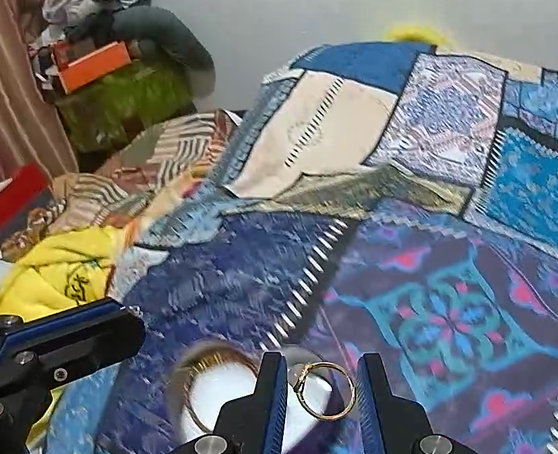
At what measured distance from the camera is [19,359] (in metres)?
0.11

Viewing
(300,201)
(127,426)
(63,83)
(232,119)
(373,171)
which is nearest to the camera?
(127,426)

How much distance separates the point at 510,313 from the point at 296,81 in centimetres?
55.6

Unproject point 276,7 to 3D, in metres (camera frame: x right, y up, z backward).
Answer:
(-0.024, 0.847, -1.453)

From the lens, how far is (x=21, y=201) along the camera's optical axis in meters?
1.11

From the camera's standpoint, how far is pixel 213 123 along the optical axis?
1093 millimetres

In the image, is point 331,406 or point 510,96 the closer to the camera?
point 331,406

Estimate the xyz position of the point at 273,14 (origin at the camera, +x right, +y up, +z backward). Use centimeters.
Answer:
(-3.4, 82.7, -147.4)

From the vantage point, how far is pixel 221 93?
1.82m

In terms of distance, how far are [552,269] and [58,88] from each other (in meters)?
1.79

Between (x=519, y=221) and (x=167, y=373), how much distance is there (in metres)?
0.39

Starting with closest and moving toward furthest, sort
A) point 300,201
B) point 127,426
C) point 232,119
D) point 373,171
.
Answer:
point 127,426 → point 300,201 → point 373,171 → point 232,119

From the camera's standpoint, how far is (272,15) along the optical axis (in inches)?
58.17

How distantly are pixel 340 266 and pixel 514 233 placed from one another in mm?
191

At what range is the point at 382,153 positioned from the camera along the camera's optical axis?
586 millimetres

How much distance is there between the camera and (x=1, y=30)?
142.8cm

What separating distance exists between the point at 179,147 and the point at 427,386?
985mm

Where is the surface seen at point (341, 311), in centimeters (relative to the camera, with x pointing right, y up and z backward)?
(4.4, -6.0, -28.8)

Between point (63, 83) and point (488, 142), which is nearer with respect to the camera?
point (488, 142)

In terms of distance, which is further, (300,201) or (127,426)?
(300,201)

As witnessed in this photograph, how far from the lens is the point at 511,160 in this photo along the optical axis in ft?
1.69

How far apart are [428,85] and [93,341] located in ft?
2.21

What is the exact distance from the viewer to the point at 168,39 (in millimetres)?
1536
